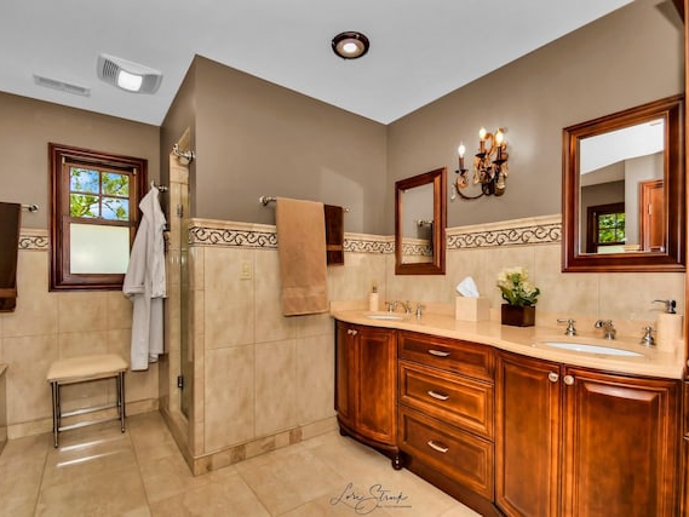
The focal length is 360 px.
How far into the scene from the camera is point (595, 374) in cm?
126

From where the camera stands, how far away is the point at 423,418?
1.97 meters

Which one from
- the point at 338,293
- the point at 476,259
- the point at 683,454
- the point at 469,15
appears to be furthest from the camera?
the point at 338,293

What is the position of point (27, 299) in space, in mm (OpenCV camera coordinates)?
(-2267, 295, 2653)

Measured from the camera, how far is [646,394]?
117 cm

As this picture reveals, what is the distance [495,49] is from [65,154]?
311cm

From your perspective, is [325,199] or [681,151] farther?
[325,199]

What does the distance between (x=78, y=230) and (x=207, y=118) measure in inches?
61.8

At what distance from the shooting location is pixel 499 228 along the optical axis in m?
2.20

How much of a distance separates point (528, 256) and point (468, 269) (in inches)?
16.5

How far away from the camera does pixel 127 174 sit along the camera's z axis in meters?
3.09

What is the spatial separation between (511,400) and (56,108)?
358cm

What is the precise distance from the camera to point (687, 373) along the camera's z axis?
1.07 metres

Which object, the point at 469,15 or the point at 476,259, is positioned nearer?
the point at 469,15

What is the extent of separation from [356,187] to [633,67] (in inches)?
70.7

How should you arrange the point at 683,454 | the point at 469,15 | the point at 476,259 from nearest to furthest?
the point at 683,454 → the point at 469,15 → the point at 476,259

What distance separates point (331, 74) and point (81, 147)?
2.04 m

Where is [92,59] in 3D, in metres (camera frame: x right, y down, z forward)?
(-1.52, -1.20, 2.23)

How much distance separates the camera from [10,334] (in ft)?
8.51

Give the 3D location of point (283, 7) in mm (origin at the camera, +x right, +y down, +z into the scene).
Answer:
(-295, -1232, 1788)

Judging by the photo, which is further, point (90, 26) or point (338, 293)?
point (338, 293)

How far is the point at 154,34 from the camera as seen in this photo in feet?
6.55

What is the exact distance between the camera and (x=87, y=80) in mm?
2455
